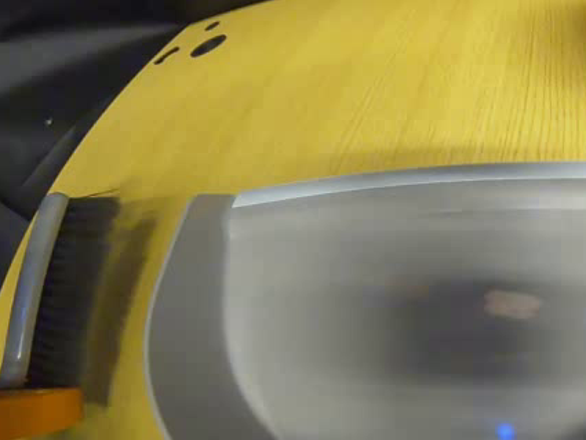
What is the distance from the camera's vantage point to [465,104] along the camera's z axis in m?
0.260

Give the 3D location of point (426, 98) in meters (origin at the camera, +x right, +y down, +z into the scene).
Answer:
(0.081, -0.095, 0.277)

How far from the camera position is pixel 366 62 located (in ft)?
1.088

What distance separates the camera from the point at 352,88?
0.316 meters

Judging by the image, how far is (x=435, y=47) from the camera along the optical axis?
1.023 feet

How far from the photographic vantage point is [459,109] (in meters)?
0.259

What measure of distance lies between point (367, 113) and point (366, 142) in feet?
0.104

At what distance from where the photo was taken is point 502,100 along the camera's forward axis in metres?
0.250

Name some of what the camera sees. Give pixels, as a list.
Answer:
- grey dustpan [441,334]
- broom [59,284]

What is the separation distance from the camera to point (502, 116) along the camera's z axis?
242 mm

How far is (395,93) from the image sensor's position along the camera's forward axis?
29.3cm

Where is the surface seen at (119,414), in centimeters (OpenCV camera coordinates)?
(-12.3, 12.9, 25.0)
